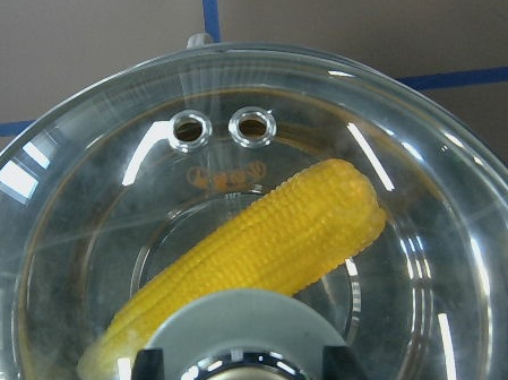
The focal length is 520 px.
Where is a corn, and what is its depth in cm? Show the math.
Pixel: (321, 216)
Endpoints: (82, 378), (370, 184)
Size in the image = √((370 − 82)² + (378 − 184)²) = 347 px
Physical size ≈ 16.8 cm
Distance = focal length × physical size / size in the image = 520 × 16.8 / 347 = 25.2 cm
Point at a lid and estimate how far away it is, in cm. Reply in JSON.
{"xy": [447, 310], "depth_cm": 24.5}
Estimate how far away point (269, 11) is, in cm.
36.7
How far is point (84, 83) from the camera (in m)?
0.373
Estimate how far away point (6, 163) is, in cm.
22.3
